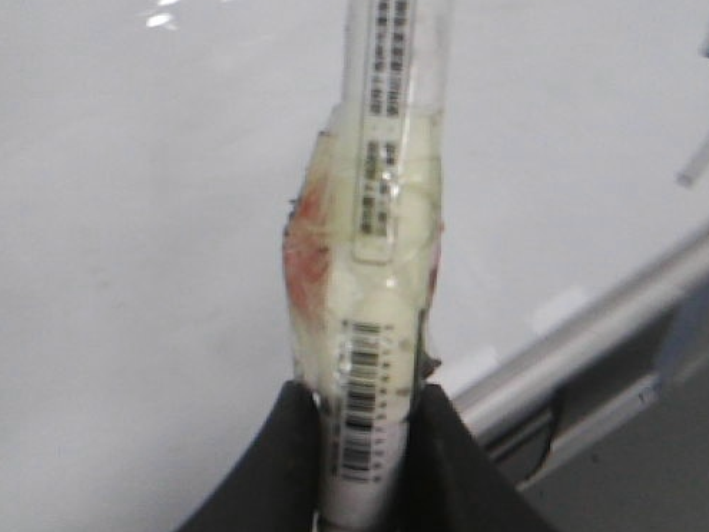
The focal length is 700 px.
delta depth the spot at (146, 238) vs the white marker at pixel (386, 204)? Around 112mm deeper.
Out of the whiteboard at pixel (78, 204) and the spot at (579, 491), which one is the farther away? I think the spot at (579, 491).
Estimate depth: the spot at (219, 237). 216mm from the camera.
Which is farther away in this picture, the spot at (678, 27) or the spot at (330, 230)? Probably the spot at (678, 27).
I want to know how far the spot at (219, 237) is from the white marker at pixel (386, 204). It comes to 128mm.
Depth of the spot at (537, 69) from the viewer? About 234mm.
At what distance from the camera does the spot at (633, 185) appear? That's 263mm.
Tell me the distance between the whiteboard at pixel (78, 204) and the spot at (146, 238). Looks like 21mm.
